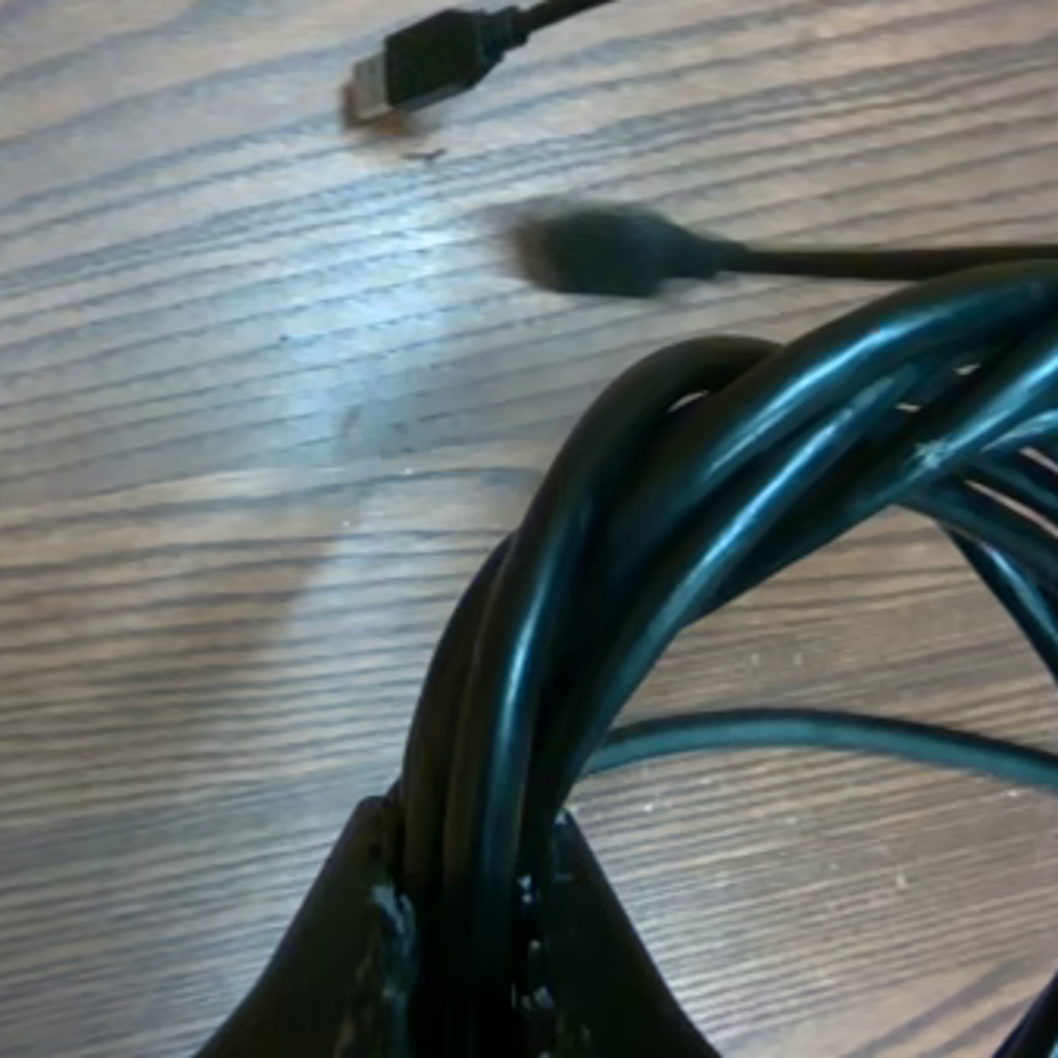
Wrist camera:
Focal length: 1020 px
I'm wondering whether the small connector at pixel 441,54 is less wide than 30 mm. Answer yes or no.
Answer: yes
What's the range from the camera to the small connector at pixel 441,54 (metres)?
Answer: The depth is 0.250 m.
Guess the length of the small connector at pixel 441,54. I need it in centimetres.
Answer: Somewhere around 4.9 cm.
